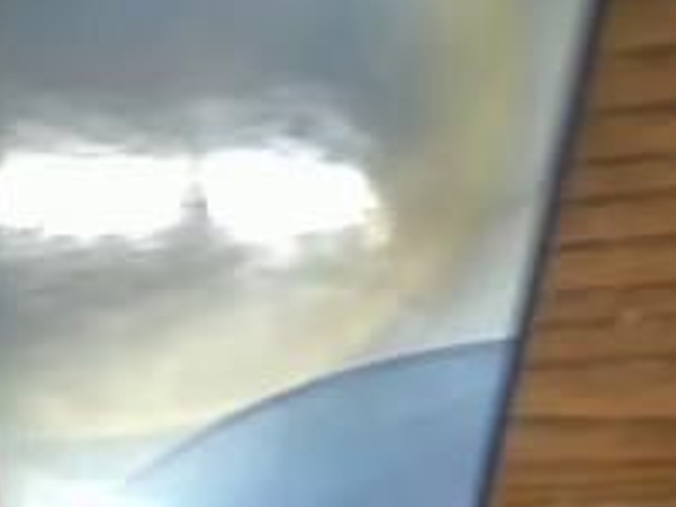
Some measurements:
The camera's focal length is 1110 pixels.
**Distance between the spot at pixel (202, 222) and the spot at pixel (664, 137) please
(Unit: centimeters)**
5.8

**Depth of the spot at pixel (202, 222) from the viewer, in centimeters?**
13.9

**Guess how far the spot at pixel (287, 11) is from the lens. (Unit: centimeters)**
12.3

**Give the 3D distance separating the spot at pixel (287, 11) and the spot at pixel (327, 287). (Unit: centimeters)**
4.2

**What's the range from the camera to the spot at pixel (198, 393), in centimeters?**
15.9

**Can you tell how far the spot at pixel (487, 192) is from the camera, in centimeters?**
14.5

